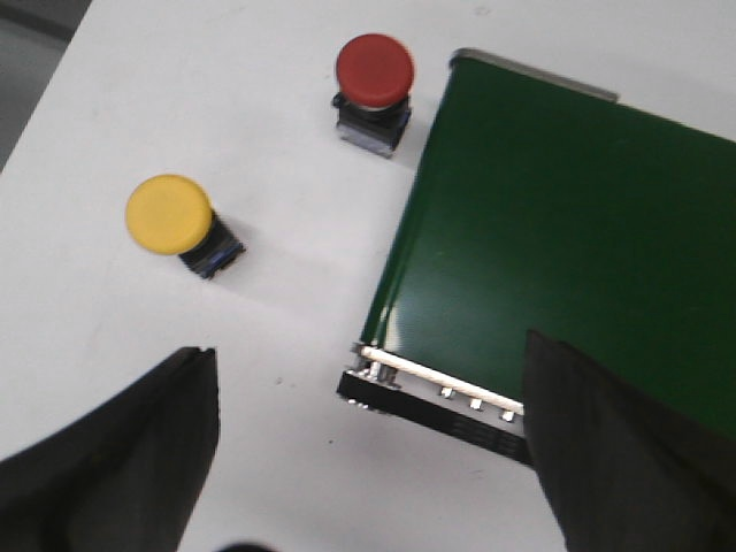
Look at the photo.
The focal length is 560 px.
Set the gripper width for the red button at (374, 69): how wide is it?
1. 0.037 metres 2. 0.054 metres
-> 1.
